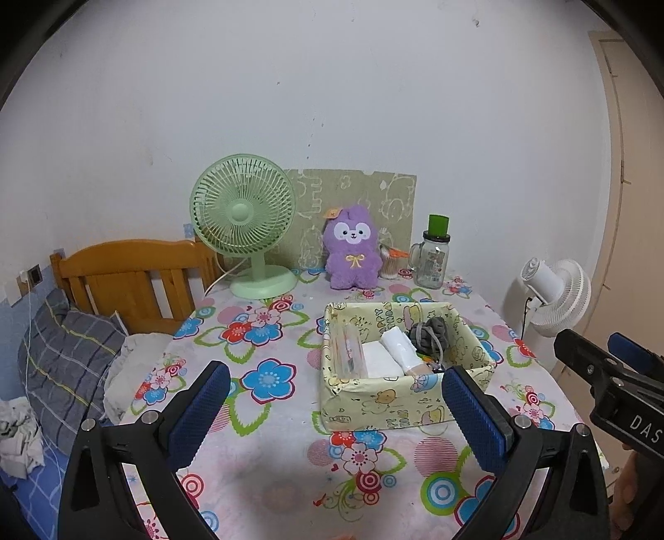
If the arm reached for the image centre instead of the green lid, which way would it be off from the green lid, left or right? left
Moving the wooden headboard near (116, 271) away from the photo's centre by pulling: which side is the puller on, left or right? left
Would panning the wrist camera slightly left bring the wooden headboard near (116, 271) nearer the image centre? yes
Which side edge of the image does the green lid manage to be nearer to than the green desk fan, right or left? right
